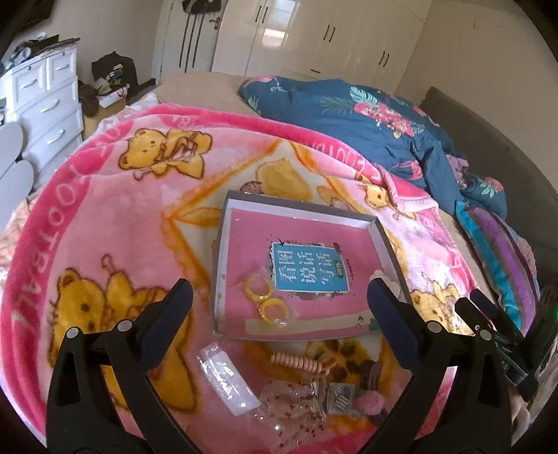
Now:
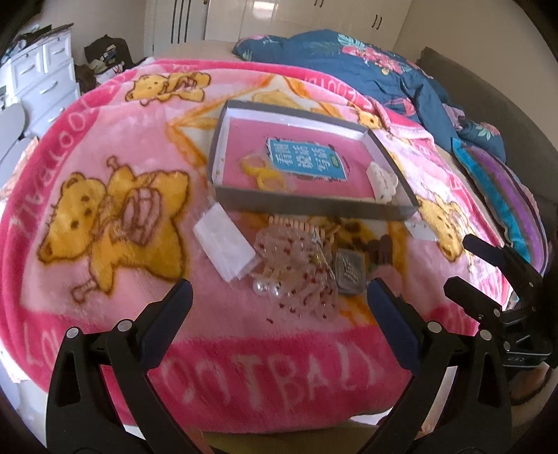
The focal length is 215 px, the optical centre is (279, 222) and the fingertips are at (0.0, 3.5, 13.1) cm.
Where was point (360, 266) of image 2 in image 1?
[349, 396]
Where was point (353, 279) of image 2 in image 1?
[341, 407]
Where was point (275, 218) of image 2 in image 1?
[277, 356]
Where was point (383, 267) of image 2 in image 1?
[370, 395]
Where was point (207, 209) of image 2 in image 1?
[211, 343]
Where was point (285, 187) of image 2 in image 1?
[287, 316]
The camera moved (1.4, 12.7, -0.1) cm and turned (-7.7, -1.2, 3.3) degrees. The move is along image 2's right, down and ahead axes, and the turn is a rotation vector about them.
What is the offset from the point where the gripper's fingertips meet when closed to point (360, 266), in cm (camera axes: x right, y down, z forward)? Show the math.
Match in image 1: (349, 396)
Lens distortion: too large to triangulate
Depth by eye ≈ 20.8 cm
Right of the camera ≈ 8.4 cm
Down from the camera ≈ 4.5 cm
From the fingertips = (right, down, depth) − fingertips = (8.4, 4.5, 20.8) − (0.0, 3.5, 13.1) = (8.4, 1.0, 7.7) cm
Between the fingers? no
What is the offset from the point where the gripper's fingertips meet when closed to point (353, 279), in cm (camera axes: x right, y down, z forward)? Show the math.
Match in image 1: (341, 407)
Lens distortion: too large to triangulate
Depth by eye ≈ 19.9 cm
Right of the camera ≈ 7.3 cm
Down from the camera ≈ 5.6 cm
From the fingertips = (right, down, depth) − fingertips = (7.3, 5.6, 19.9) − (0.0, 3.5, 13.1) = (7.3, 2.1, 6.8) cm
Between the fingers? no
